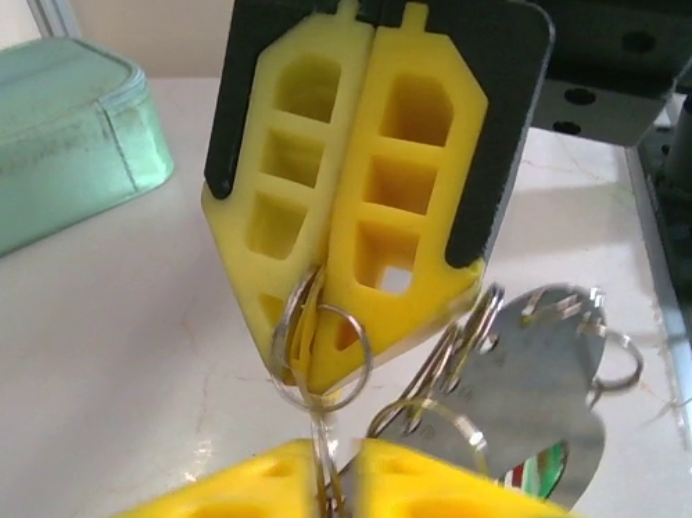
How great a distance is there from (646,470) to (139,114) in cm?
40.6

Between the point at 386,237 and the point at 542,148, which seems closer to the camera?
the point at 386,237

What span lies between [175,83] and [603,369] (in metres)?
0.594

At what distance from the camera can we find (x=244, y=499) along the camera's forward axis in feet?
0.230

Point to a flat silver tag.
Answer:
(535,398)

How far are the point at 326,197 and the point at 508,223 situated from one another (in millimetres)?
302

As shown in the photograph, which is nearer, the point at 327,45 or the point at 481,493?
the point at 481,493

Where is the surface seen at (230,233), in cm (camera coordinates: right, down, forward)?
(-2.1, -0.5, 9.9)

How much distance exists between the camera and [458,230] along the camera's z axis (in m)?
0.086

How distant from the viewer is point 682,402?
252 mm

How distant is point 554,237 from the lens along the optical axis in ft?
1.171

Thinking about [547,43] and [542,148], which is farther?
[542,148]

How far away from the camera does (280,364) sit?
0.094 metres

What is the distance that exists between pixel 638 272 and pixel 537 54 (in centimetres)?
28.3

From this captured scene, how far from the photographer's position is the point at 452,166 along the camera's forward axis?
0.283 ft

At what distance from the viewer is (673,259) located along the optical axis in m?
0.322

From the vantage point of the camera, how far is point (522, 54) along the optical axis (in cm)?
8.2

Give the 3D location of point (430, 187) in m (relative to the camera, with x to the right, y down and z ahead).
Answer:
(0.014, -0.012, 0.091)
